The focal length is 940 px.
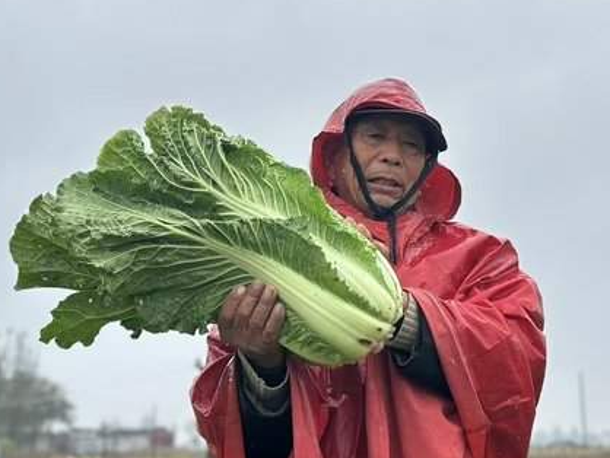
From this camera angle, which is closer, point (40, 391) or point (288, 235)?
point (288, 235)

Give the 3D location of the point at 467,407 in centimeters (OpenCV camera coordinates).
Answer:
(45, 49, 258)

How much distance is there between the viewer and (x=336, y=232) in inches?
106

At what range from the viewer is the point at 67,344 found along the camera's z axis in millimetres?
2874

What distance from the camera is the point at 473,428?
2614 mm

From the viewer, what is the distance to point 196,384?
2.90 m

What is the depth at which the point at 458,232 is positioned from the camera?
3.06 meters

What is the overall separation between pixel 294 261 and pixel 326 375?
398 mm

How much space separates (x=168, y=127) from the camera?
9.07ft

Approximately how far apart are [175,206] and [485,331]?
0.97 metres

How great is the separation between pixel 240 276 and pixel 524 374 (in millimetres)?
859

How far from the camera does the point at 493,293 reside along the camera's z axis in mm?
2794

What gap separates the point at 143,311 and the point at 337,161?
2.96 ft

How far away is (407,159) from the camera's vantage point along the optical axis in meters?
3.12

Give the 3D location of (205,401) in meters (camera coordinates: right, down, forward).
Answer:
(-0.30, 0.52, 2.86)

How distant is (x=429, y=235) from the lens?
3.10m

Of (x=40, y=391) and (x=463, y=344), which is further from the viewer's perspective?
(x=40, y=391)

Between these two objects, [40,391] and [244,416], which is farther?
[40,391]

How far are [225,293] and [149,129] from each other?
0.54 m

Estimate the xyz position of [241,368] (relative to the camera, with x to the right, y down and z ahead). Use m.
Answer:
(-0.18, 0.40, 2.73)

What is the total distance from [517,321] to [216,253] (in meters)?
0.89
